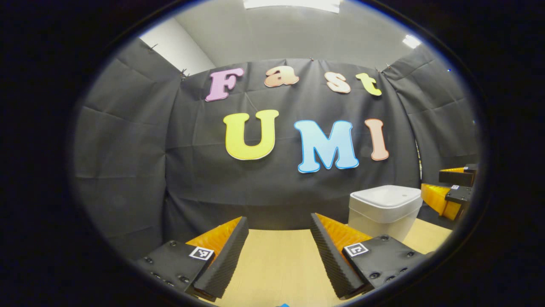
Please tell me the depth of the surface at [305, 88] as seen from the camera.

Approx. 88.6 cm.

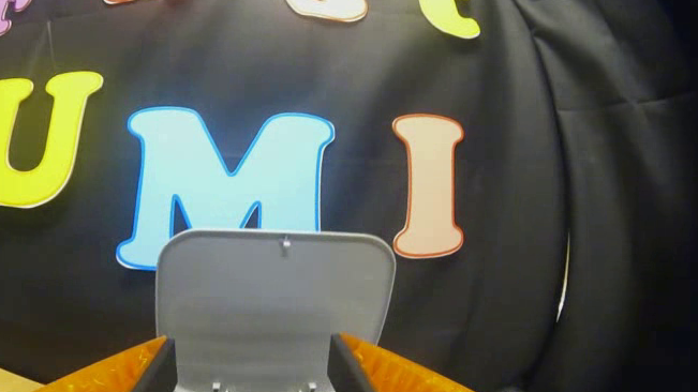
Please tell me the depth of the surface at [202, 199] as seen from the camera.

Approx. 49.9 cm.

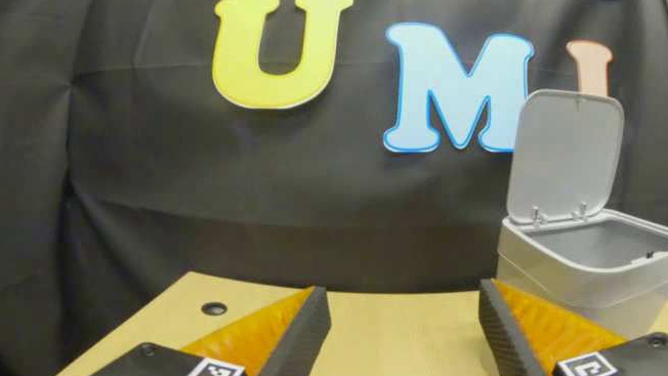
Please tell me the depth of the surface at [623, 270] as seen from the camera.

Approx. 23.0 cm.

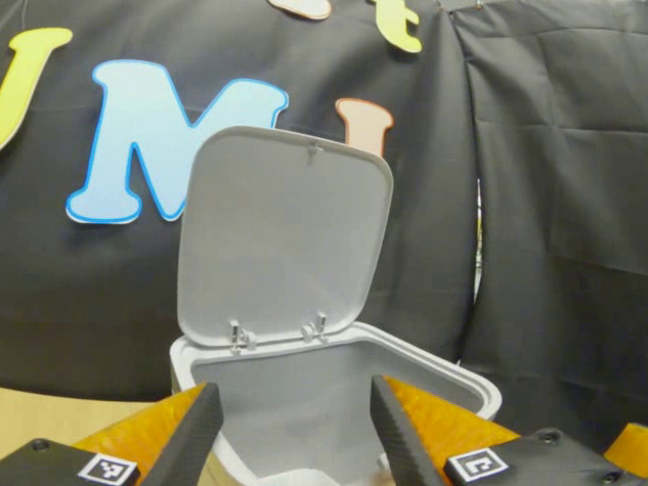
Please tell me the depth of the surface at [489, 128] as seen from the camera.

Approx. 97.5 cm.

